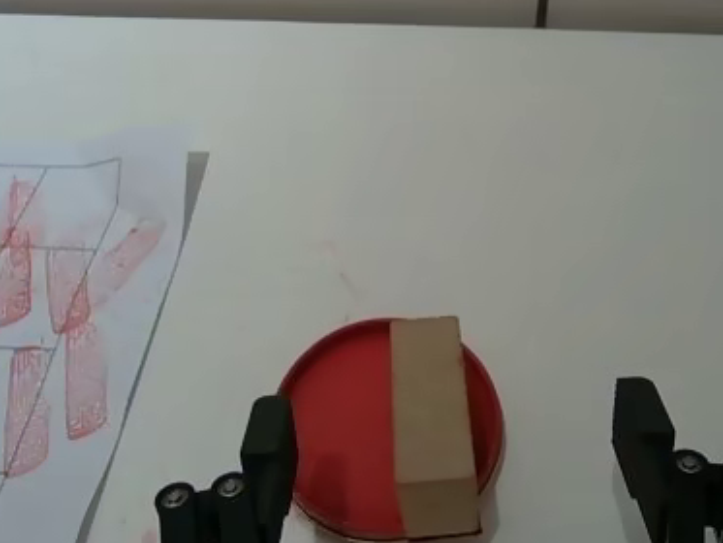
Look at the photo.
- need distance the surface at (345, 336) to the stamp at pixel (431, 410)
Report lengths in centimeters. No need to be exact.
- 6 cm
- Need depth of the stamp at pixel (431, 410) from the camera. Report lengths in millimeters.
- 176 mm
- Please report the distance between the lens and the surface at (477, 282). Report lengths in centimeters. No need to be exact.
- 25 cm
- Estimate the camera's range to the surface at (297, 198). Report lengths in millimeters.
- 270 mm
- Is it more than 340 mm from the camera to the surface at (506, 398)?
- no
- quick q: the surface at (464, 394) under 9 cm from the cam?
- no
